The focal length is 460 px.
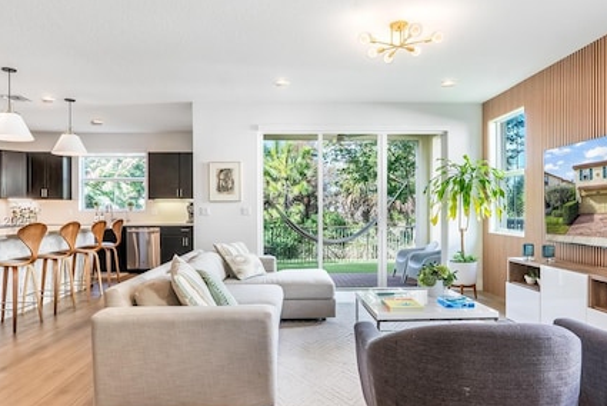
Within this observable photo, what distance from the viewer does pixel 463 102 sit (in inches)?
241

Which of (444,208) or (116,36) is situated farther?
(444,208)

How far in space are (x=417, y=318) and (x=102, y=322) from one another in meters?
1.91

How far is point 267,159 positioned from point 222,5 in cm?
306

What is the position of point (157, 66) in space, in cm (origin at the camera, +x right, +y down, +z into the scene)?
(-143, -133, 456)

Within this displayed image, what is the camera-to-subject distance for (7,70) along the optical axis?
4623mm

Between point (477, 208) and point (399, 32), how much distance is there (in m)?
2.78

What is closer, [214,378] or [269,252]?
[214,378]

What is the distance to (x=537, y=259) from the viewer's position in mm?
4508

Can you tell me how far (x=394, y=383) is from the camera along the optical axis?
4.87 feet

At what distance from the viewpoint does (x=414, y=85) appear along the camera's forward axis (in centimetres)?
526

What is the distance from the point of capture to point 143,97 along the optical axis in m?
5.85

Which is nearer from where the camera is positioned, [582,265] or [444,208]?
[582,265]

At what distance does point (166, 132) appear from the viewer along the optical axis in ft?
28.0

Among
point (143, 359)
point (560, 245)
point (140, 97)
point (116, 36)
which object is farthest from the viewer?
point (140, 97)

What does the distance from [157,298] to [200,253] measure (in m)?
1.82

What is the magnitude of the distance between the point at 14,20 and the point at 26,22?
73 millimetres

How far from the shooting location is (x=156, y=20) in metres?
3.47

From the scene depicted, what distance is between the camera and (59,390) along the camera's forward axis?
284 centimetres

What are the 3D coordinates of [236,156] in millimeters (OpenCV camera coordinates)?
(-869, -593, 5974)

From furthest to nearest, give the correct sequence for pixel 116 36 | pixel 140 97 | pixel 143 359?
pixel 140 97, pixel 116 36, pixel 143 359

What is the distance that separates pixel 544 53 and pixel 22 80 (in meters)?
5.29

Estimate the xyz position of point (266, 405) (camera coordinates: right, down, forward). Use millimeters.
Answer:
(-201, 1096, 2442)
